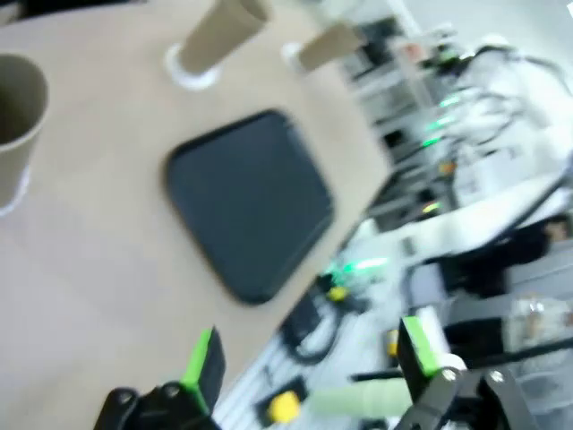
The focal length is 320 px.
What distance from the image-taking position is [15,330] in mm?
234

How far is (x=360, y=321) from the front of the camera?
934 mm

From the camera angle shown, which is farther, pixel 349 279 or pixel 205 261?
pixel 349 279

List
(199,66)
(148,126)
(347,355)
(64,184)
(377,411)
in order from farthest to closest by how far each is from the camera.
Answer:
(347,355)
(377,411)
(199,66)
(148,126)
(64,184)

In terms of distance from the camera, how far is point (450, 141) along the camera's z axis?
2.086 m

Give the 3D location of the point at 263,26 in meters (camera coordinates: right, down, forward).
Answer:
(-0.033, -0.276, 0.408)

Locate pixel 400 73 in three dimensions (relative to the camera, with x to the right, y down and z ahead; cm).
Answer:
(76.4, -99.0, 195.6)

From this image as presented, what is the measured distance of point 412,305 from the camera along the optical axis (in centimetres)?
117.2

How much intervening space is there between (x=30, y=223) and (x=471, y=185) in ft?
8.328

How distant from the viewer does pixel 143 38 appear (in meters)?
0.446

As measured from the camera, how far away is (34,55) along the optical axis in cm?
30.3

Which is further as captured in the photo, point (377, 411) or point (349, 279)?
point (349, 279)

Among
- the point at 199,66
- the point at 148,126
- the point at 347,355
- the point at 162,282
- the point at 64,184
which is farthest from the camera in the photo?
the point at 347,355

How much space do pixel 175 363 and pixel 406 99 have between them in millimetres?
2826

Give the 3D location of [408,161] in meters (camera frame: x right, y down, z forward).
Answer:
(0.856, -0.412, 2.170)

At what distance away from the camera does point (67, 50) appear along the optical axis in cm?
34.4

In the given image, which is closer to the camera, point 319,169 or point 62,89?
point 62,89

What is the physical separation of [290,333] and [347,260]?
0.337m

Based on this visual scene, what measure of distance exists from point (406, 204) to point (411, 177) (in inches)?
8.96

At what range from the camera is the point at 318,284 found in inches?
31.96

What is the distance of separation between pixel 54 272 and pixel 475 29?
4888mm

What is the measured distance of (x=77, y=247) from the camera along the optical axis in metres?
0.314

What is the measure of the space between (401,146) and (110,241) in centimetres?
231.4
